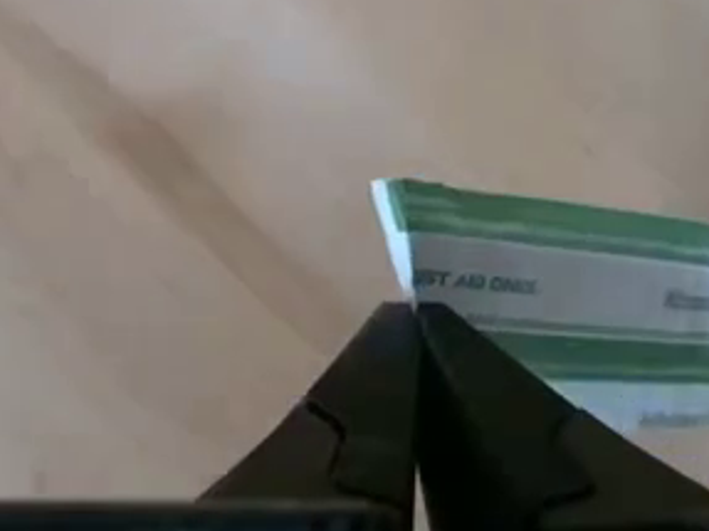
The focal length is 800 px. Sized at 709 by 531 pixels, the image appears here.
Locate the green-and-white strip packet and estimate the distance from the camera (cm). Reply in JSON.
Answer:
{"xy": [613, 312], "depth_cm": 13.6}

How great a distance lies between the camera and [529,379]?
3.27 inches

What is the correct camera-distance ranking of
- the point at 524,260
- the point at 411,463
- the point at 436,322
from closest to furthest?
the point at 411,463
the point at 436,322
the point at 524,260

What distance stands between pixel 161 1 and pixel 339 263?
0.189 feet

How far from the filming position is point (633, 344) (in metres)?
0.14

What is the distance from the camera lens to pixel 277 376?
146mm

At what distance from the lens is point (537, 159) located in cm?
13.6

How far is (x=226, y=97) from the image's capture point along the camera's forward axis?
0.14 m

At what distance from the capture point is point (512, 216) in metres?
0.13

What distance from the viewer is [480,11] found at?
13.5 centimetres

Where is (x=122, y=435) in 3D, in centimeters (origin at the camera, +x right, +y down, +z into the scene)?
(-4.3, 3.2, 15.1)

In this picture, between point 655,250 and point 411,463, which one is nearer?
point 411,463

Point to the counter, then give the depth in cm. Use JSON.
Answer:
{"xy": [50, 58], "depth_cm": 14.6}

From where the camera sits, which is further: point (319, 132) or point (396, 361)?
point (319, 132)

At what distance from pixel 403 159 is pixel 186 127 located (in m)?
0.04

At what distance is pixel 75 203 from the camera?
0.487 ft

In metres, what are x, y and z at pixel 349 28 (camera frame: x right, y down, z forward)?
(-0.001, -0.042, 0.138)

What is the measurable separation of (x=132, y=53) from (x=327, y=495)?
108mm

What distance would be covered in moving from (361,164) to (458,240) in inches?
0.94
